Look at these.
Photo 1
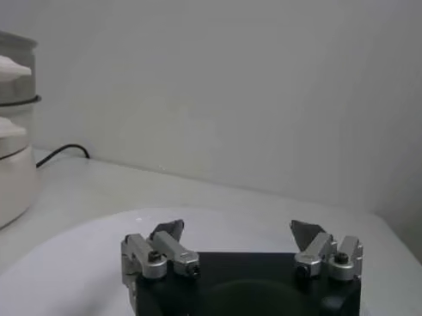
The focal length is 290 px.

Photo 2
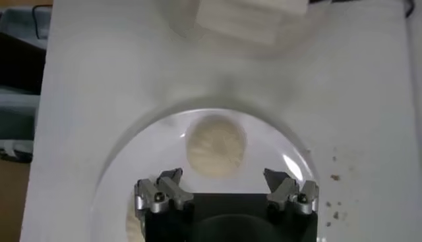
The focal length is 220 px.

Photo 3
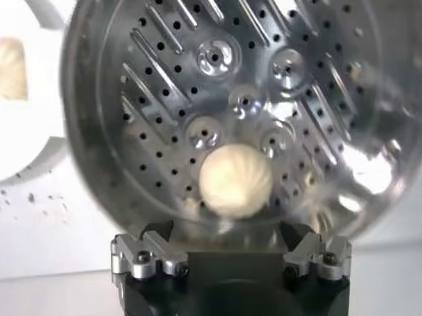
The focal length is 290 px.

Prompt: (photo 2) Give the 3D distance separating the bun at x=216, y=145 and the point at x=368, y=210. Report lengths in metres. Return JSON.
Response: {"answer_m": 0.266}

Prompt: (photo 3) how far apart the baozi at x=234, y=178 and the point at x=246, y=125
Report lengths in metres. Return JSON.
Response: {"answer_m": 0.058}

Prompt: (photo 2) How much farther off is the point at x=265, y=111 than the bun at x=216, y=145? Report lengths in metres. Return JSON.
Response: {"answer_m": 0.058}

